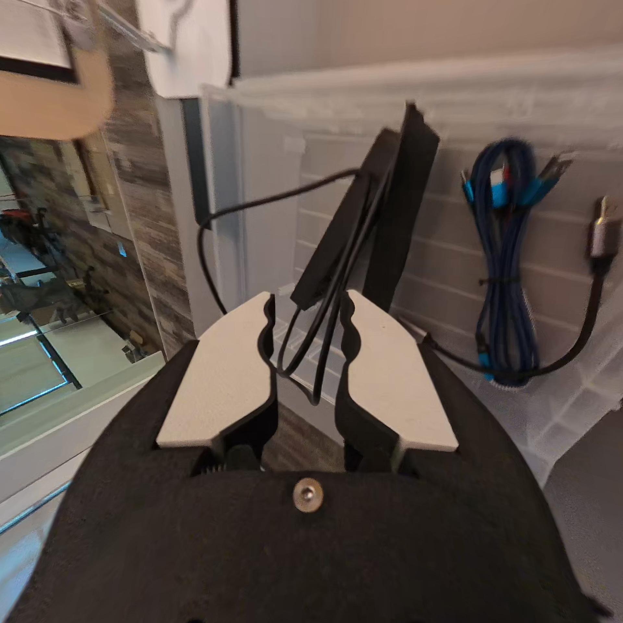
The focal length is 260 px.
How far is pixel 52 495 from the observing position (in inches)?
86.74

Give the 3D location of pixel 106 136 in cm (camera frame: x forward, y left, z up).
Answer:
(198.1, 155.3, 132.9)

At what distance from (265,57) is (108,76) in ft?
0.451

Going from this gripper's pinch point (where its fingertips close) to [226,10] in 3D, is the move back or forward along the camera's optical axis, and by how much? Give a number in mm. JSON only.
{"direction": "forward", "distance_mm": 110}

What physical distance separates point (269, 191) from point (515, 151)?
232 millimetres

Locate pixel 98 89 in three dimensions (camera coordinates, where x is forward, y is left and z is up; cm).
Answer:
(20.6, 16.8, 17.5)

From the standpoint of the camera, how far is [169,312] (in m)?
2.556

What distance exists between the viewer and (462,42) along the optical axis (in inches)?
6.63

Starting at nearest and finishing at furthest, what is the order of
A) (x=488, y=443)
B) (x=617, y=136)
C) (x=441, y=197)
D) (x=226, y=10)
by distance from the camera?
(x=488, y=443)
(x=617, y=136)
(x=441, y=197)
(x=226, y=10)

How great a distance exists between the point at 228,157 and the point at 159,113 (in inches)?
11.00

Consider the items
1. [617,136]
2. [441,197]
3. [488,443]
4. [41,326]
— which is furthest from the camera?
[41,326]

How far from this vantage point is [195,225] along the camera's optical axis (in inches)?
16.69

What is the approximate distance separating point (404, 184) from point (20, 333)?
19.294 ft

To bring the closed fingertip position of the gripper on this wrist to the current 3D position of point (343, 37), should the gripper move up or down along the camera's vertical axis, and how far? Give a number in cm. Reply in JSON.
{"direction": "up", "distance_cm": 20.9}

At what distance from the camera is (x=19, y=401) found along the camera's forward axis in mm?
3021

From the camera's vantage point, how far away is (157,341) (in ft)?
10.321

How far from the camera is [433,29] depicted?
17.4 cm

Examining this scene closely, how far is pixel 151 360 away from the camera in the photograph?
10.166 feet

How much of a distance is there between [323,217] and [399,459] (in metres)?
0.251

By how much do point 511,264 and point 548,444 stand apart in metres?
0.125

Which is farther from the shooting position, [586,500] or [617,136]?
[586,500]

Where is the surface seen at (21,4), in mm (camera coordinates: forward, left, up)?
(170, 188, 199)

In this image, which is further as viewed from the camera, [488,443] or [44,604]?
[488,443]

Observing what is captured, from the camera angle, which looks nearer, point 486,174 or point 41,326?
point 486,174

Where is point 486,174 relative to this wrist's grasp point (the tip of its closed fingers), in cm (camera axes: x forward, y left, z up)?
(2.7, -11.5, 8.1)

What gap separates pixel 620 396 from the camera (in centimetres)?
14.6

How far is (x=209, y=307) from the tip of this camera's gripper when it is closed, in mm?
404
